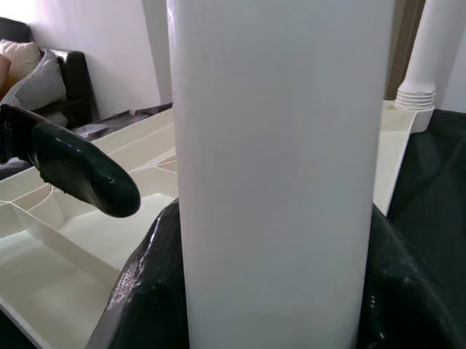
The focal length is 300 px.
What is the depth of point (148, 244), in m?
0.064
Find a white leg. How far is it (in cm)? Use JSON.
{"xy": [287, 205], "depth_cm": 5.2}
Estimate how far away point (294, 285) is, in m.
0.054
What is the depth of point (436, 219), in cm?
26.9
